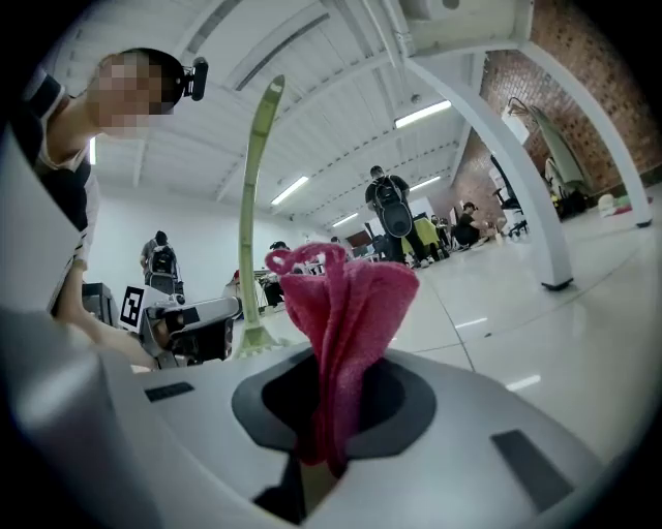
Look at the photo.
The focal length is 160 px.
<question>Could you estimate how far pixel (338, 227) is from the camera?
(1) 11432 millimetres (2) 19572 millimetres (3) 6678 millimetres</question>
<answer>3</answer>
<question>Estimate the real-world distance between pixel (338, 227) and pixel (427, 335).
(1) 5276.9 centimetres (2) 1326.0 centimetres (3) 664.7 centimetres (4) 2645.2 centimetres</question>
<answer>3</answer>
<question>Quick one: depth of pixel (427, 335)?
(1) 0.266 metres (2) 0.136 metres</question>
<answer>1</answer>
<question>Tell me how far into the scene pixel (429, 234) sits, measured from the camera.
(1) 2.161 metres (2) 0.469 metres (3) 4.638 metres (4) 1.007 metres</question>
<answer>1</answer>
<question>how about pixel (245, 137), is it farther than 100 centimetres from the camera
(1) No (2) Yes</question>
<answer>2</answer>
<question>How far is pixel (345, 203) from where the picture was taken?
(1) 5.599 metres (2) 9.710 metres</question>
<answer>1</answer>
